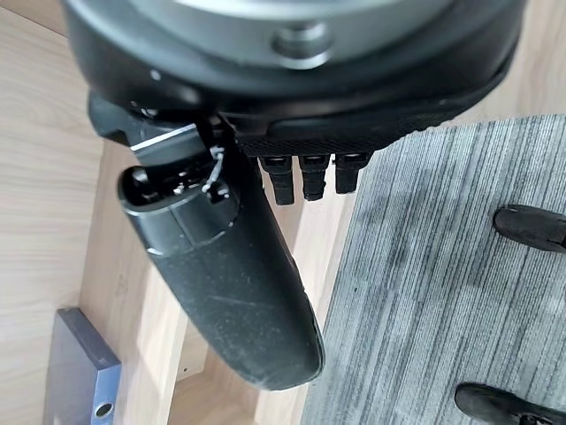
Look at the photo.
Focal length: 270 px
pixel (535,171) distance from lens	0.50 metres
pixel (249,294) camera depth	0.07 metres
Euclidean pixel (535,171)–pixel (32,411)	1.06 metres
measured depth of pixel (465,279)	0.55 metres
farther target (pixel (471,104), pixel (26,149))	pixel (26,149)
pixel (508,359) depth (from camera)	0.50 metres
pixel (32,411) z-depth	0.51 metres
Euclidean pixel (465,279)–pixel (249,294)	0.62 metres
